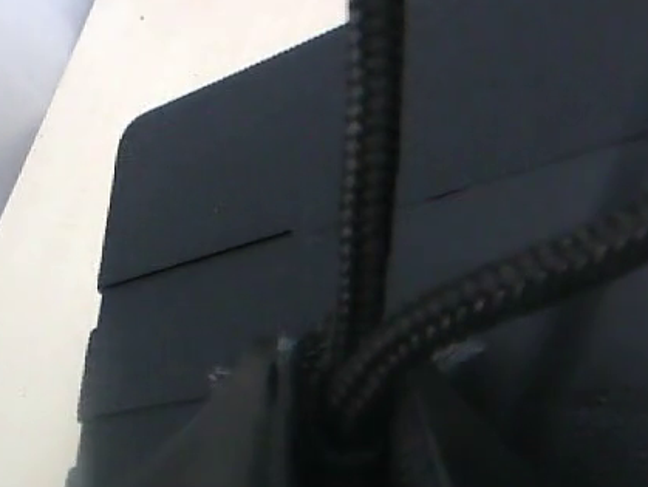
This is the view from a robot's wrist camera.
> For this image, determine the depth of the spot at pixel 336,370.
4.1 inches or so.
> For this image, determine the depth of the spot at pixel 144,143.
9.8 inches or so.
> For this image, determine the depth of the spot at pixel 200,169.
8.8 inches or so.
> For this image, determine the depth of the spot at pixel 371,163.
3.7 inches or so.
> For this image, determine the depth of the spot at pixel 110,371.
8.6 inches or so.
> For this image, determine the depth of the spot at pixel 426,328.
3.8 inches or so.
